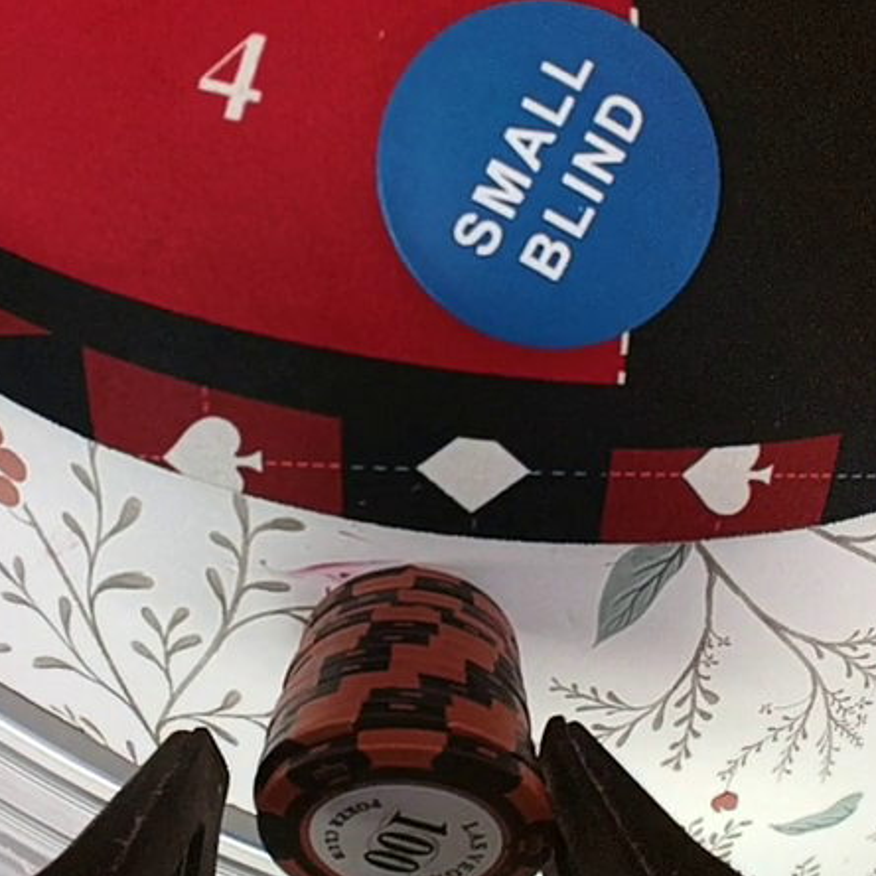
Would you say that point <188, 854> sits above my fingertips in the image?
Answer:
no
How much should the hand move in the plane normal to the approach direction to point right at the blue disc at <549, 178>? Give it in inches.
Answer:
right: 0.9 inches, up: 3.2 inches
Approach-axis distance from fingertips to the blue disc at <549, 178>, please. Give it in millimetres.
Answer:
26 millimetres
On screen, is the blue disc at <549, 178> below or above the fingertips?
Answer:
above
